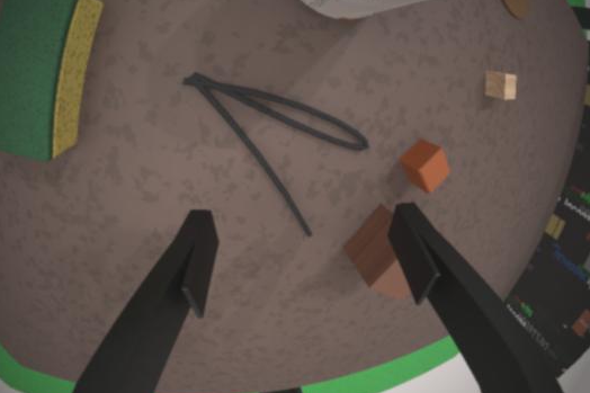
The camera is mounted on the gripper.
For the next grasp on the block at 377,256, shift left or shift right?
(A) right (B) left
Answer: A
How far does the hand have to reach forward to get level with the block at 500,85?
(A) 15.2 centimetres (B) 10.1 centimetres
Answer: B
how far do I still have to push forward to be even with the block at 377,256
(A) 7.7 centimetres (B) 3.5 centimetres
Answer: B
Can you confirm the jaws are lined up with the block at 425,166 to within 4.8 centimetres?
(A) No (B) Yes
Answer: A
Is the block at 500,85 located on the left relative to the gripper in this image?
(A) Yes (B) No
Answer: B
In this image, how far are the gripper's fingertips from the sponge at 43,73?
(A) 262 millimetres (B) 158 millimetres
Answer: B
